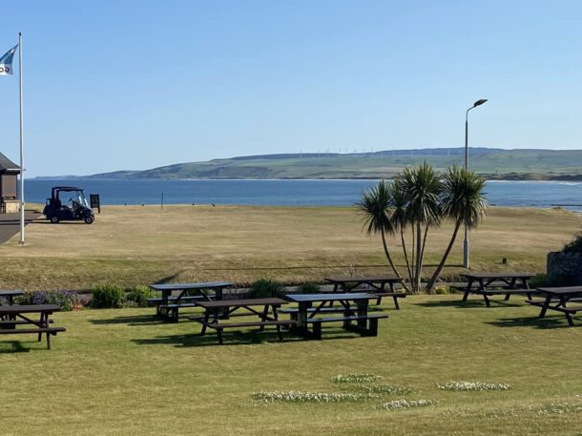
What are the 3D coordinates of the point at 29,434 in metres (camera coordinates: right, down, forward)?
(-2.90, 2.40, 9.59)

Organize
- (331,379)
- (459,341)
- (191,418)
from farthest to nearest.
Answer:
(459,341)
(331,379)
(191,418)

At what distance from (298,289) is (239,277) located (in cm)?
318

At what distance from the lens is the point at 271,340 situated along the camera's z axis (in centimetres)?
1750

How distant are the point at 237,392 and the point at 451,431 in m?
4.67

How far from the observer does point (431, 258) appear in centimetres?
3326

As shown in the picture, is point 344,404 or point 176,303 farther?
point 176,303

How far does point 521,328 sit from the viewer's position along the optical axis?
19167 mm

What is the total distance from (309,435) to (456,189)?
62.7 ft

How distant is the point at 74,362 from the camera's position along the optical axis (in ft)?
48.3

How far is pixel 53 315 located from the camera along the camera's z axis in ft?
68.1

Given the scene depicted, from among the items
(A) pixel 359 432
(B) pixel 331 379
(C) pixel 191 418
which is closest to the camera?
(A) pixel 359 432

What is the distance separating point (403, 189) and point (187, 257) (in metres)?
8.31

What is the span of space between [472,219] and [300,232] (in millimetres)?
18079

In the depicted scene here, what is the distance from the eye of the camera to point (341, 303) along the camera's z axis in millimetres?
21986

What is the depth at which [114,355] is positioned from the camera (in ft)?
50.6

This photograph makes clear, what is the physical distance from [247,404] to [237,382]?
1921 mm

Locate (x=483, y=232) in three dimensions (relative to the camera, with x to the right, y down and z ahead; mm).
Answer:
(10240, 753, 46599)

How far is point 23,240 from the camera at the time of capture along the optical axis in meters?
34.7

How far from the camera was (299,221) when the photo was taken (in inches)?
2102

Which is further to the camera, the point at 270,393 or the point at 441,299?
the point at 441,299

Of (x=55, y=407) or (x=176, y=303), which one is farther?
(x=176, y=303)

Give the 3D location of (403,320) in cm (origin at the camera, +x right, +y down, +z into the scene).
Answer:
(257, 234, 2013)
